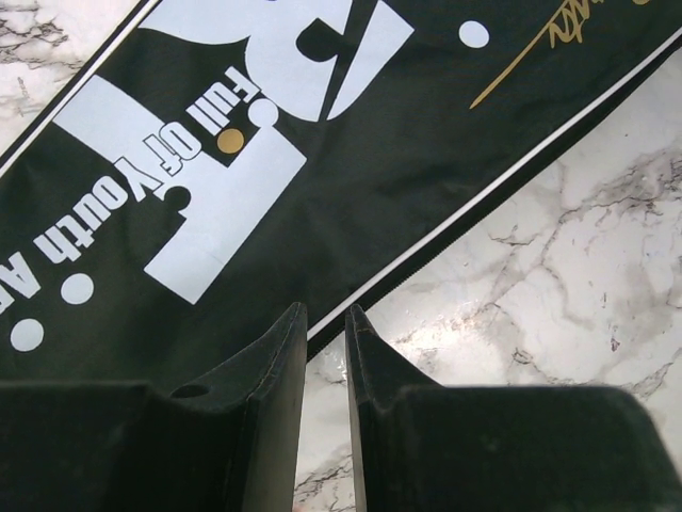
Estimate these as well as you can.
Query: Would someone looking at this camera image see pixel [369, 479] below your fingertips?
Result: Yes.
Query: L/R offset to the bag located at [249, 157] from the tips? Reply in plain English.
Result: The lateral shift required before the jaws line up with the bag located at [249, 157] is 3.6 centimetres to the left.
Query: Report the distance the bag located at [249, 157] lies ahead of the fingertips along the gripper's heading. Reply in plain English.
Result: Ignoring sideways offset, the bag located at [249, 157] is ahead of the fingertips along the gripper's pointing direction by 7.5 centimetres.
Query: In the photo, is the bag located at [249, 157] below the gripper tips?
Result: No.
